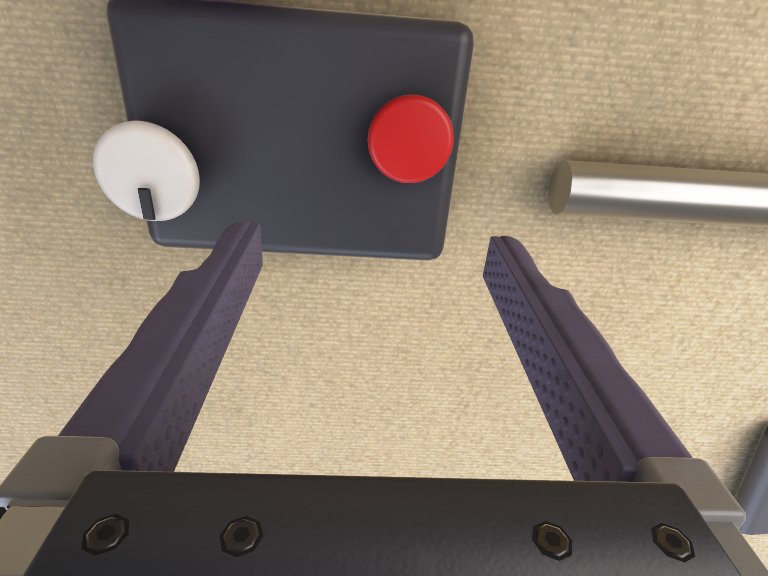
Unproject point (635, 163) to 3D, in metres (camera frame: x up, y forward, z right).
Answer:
(0.072, 0.266, 0.145)

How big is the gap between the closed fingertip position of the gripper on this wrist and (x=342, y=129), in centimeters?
6.9

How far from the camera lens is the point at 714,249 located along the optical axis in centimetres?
29.6

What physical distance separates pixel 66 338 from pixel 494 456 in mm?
334

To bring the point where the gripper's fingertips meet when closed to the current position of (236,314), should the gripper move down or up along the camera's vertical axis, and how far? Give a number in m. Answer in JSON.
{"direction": "down", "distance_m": 0.021}

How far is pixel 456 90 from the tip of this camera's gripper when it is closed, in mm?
84

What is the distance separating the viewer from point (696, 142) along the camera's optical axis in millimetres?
261

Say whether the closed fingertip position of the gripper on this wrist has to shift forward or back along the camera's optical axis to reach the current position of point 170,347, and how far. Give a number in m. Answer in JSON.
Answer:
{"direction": "back", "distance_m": 0.070}

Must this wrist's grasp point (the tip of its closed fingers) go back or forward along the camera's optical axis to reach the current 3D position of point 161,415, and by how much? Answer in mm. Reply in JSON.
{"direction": "back", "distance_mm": 84}

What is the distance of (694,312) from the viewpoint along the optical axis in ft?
1.049

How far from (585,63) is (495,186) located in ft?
0.248

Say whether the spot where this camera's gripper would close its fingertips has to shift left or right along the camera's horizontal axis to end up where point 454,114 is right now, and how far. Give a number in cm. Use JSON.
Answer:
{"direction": "right", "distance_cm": 3.4}

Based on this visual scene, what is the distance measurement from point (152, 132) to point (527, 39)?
183 mm

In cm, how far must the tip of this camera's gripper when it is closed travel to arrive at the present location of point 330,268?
13.0

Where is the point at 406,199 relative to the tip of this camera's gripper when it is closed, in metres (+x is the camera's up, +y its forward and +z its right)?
(0.029, 0.053, 0.014)

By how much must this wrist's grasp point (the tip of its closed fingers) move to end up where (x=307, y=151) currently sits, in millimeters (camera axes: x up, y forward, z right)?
(48, 41, -31)

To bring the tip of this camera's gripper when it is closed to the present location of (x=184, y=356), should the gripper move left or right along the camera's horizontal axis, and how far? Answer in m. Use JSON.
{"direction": "left", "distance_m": 0.039}

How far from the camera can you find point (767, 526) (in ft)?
1.331

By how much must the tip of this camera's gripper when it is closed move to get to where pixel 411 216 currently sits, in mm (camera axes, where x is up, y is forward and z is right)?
(21, 58, 16)

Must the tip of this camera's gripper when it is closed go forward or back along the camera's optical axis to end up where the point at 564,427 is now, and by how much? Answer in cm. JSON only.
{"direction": "back", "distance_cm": 6.7}
